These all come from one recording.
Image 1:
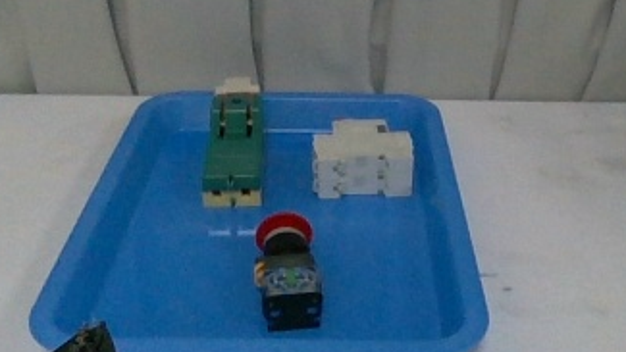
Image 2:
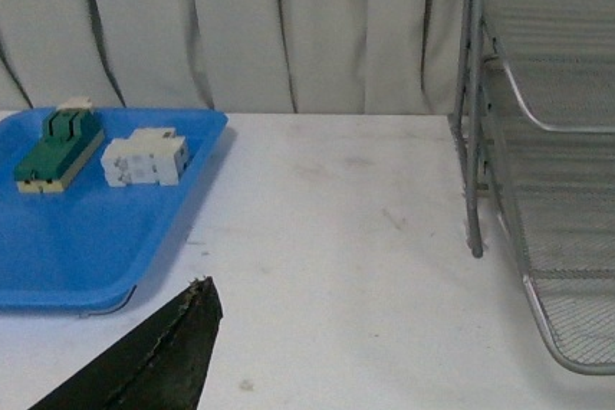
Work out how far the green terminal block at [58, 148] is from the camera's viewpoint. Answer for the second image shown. Looks like 59.5 cm.
